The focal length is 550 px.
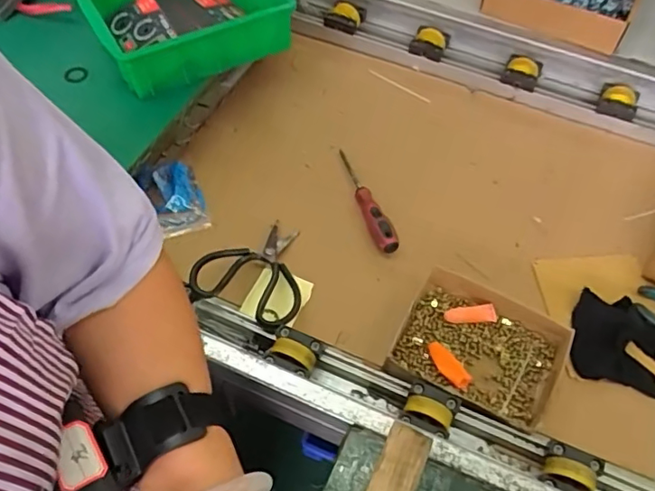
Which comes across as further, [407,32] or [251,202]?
[407,32]

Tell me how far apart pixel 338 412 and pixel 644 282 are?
1.415 feet

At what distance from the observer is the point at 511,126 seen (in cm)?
81.1

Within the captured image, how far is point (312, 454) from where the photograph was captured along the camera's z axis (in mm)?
1157

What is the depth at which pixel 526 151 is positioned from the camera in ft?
2.540

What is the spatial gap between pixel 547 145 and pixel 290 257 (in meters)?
0.408

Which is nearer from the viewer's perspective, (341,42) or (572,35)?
(572,35)

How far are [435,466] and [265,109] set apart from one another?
55.1 centimetres

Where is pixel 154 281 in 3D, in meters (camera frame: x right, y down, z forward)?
(-0.106, 0.022, 0.343)

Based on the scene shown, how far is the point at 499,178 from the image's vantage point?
75.7cm

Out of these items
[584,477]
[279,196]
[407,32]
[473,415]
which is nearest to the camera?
[584,477]

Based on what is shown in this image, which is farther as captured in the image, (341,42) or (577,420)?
(341,42)

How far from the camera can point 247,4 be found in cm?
77.4

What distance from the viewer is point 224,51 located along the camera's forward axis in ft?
2.346

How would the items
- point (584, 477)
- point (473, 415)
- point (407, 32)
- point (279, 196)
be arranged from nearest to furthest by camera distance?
point (584, 477) < point (473, 415) < point (279, 196) < point (407, 32)

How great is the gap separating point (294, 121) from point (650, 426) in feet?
1.953

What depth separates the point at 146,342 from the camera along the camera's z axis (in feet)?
1.064

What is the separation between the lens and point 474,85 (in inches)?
33.29

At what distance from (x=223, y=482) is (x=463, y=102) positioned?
2.290ft

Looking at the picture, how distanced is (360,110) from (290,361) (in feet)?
1.382

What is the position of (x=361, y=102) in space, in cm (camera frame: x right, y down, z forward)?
(5.3, -21.6, 82.8)

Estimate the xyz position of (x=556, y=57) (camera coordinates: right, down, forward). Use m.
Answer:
(0.345, -0.283, 0.812)

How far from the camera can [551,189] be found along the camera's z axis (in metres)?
0.748
